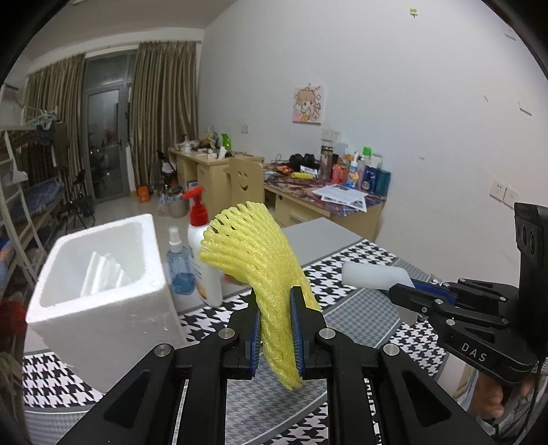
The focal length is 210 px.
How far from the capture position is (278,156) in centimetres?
160.8

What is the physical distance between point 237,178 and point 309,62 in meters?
1.107

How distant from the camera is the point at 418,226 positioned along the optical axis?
1004 mm

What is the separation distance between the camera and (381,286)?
0.167m

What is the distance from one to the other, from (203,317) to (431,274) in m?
1.235

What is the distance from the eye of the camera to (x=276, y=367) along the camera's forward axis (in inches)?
3.65

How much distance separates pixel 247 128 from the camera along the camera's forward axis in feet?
6.650

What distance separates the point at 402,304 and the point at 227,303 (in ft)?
0.942

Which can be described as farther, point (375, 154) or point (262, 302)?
point (375, 154)

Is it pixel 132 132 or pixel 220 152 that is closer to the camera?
pixel 220 152

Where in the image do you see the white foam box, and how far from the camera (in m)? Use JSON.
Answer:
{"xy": [103, 308], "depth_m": 0.125}

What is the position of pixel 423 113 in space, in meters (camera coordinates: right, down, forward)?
(0.793, -0.670, 0.769)

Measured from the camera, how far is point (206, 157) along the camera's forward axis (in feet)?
6.262

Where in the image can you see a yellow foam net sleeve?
(253, 250)

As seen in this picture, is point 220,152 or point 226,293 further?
point 220,152

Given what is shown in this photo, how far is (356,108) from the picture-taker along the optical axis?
1.081 meters

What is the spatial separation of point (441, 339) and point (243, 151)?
2.397 metres

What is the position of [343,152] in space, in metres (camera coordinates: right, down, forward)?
(0.433, -0.554, 1.229)

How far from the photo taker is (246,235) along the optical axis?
12.0cm
